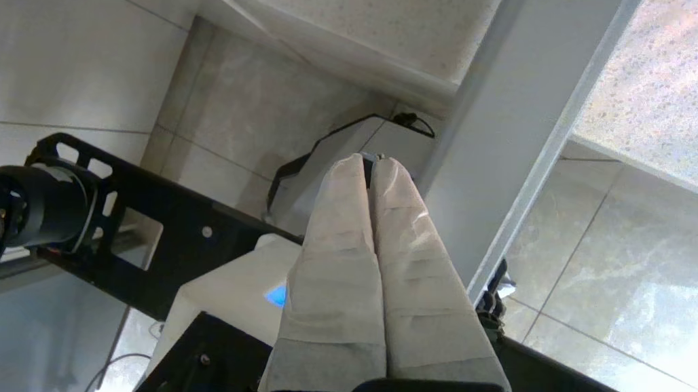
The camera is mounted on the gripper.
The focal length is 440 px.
camera to pixel (271,129) distance pls
The depth is 1.19 m.
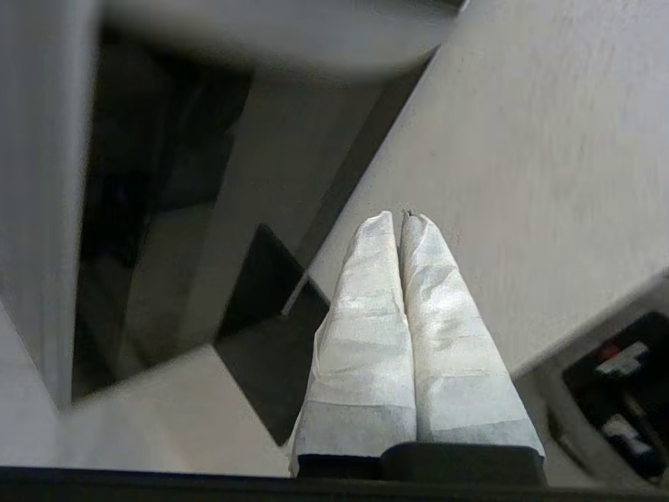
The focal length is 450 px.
camera to pixel (583,100) distance pls
The depth is 0.28 m.
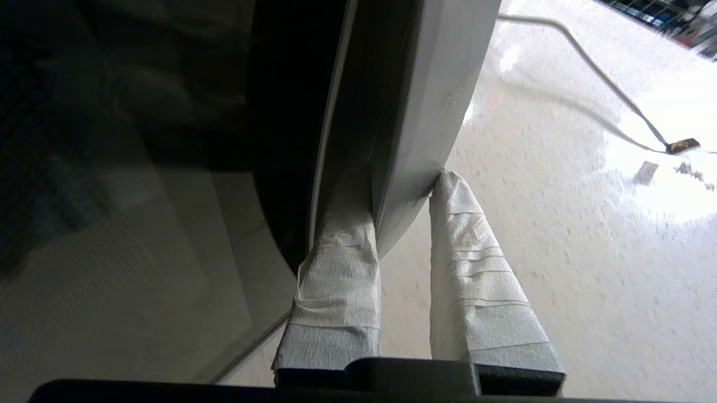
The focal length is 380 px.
camera to pixel (660,174) distance pls
The depth is 0.39 m.
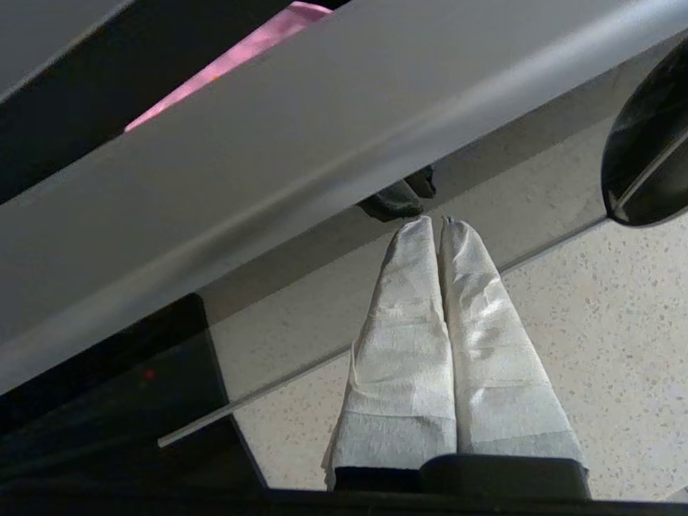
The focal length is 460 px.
camera to pixel (683,261) distance pls
The depth is 0.29 m.
